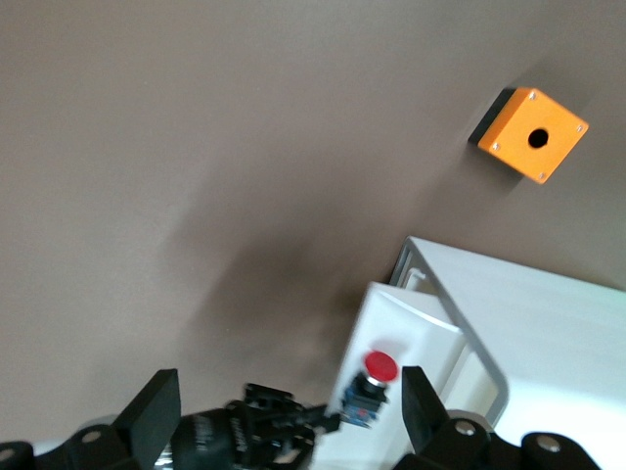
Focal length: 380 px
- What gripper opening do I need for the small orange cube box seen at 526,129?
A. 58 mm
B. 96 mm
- B
